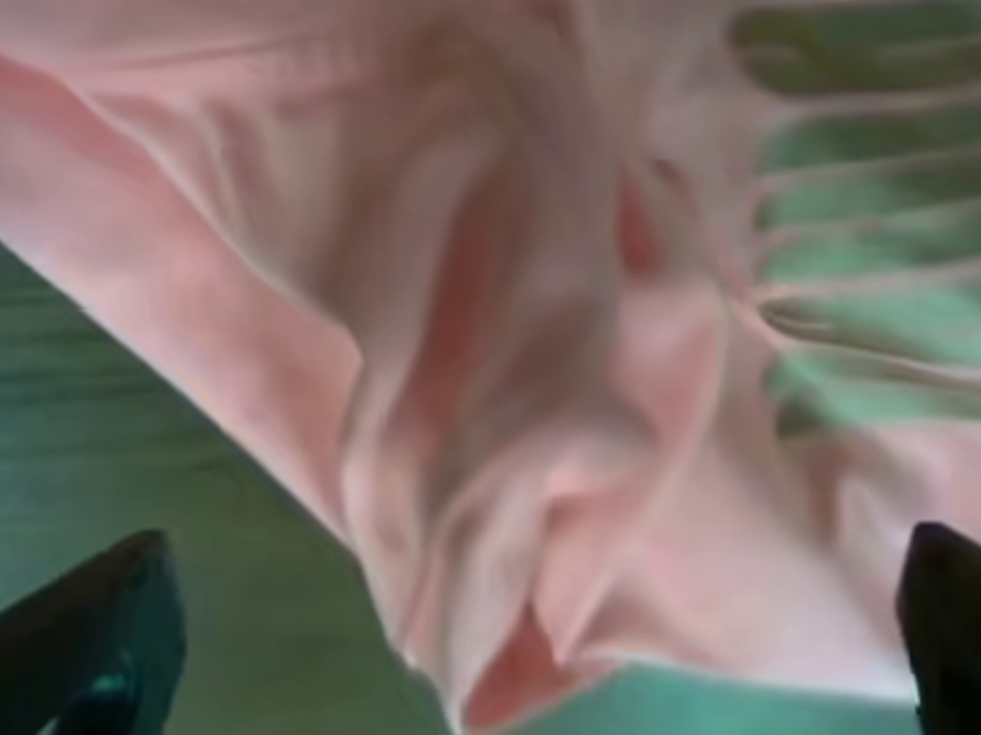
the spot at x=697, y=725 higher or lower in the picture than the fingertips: lower
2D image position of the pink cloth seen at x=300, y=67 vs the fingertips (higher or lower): higher
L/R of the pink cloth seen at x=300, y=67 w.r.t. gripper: left
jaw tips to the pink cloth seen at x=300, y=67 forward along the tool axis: 6 cm
